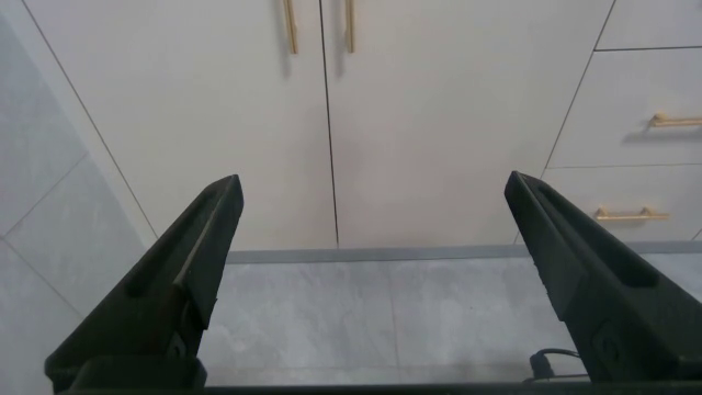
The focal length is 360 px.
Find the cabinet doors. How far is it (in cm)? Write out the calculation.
Pixel: (440, 110)
Edge pixels: (331, 123), (561, 123)
Size in the image = 561 − 331 = 230 px
Actual size ≈ 40.9 cm
Distance = focal length × actual size / size in the image = 360 × 40.9 / 230 = 64.0 cm
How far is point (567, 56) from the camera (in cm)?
54.6
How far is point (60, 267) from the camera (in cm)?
55.9
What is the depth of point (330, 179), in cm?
70.2
